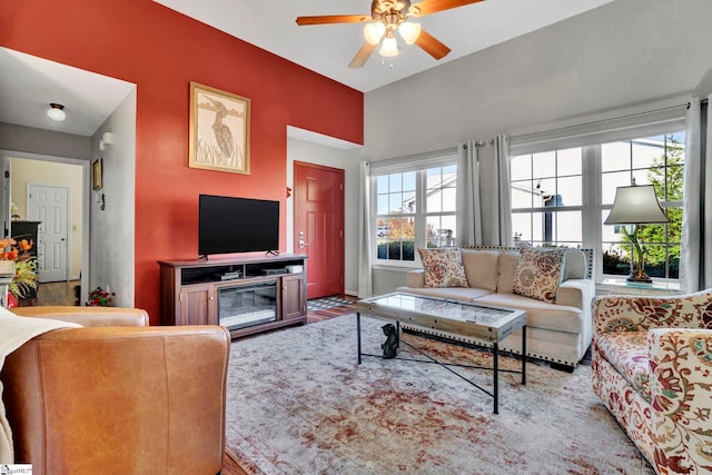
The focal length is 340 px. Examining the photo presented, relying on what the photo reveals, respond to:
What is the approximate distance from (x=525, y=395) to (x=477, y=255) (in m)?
1.71

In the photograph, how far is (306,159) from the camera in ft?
16.8

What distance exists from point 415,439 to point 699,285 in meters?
2.80

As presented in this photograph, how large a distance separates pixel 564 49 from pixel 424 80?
1.67 m

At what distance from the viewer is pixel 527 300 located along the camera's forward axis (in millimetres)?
2867

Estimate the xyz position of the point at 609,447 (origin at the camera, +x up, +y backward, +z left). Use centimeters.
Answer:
(-102, -163, -122)

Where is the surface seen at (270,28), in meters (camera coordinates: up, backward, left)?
(2.22, -3.58, 0.90)

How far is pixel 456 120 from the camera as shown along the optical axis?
4.33 meters

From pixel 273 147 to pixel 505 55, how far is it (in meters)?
2.93

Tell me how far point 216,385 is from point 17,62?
3320 millimetres

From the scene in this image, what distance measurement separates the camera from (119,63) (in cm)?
301

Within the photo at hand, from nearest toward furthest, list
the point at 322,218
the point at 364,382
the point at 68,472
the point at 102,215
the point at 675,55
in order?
1. the point at 68,472
2. the point at 364,382
3. the point at 675,55
4. the point at 102,215
5. the point at 322,218

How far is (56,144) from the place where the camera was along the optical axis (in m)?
4.58

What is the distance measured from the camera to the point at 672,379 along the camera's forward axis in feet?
4.18

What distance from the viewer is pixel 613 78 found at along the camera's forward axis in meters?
3.22

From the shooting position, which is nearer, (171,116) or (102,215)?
(171,116)

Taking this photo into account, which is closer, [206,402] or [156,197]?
[206,402]

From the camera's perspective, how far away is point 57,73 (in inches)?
114

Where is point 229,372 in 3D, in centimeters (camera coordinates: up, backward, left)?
(-102, -255, 96)

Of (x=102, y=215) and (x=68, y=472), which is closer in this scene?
(x=68, y=472)

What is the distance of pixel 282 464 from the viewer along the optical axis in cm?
154

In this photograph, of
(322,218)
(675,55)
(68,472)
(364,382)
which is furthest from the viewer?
(322,218)

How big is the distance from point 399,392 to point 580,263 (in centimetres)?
214
